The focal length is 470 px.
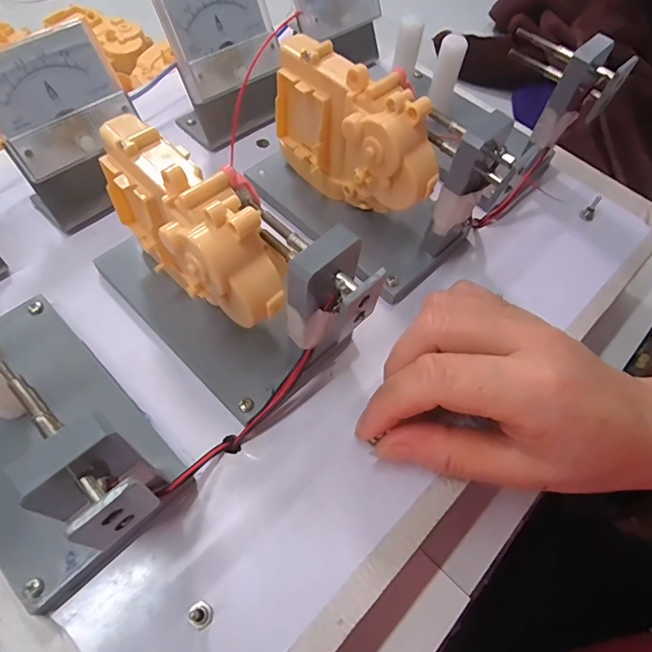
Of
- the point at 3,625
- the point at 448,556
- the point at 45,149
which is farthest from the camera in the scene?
the point at 448,556

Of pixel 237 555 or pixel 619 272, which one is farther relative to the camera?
pixel 619 272

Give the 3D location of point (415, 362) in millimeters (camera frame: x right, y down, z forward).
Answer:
(36, 15, 189)

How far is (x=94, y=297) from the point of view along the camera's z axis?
24.1cm

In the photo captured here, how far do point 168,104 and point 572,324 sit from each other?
0.950ft

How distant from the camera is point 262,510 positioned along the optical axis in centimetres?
19.6

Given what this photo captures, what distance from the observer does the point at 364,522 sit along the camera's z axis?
19.8 centimetres

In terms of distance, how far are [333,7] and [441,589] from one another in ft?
1.179

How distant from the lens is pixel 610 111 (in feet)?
1.222

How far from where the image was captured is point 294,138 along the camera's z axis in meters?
0.266

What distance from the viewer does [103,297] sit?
0.242 meters

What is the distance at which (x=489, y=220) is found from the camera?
287mm

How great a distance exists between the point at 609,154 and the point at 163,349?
1.244ft

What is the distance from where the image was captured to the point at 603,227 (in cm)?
29.3

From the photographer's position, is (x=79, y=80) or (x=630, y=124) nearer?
(x=79, y=80)

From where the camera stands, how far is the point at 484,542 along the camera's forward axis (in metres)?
0.259

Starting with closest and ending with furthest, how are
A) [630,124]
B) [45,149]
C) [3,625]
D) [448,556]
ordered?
[3,625] → [45,149] → [448,556] → [630,124]

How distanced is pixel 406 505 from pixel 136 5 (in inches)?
25.09

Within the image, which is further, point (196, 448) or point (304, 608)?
point (196, 448)

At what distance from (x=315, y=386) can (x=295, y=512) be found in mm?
57

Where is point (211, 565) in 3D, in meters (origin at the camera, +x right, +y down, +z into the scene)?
(-0.045, 0.094, 0.185)

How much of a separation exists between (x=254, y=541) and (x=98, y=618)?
6.1 cm

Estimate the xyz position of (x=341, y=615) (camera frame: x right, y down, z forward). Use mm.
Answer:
(6, 110, 179)
